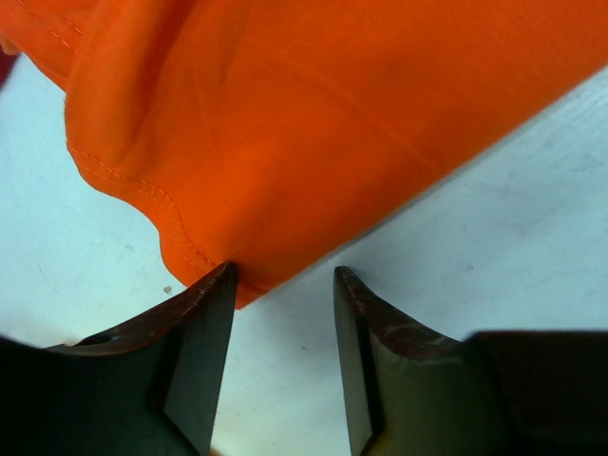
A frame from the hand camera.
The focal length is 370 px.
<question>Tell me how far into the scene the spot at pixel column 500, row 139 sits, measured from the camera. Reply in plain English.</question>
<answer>The spot at pixel column 500, row 139 sits 10.4 centimeters from the camera.</answer>
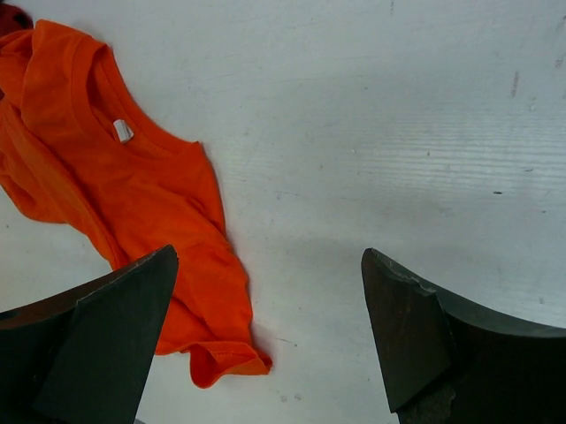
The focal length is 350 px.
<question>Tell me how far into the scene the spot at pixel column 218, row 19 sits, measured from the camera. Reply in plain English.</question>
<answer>The spot at pixel column 218, row 19 sits 32.4 centimeters from the camera.</answer>
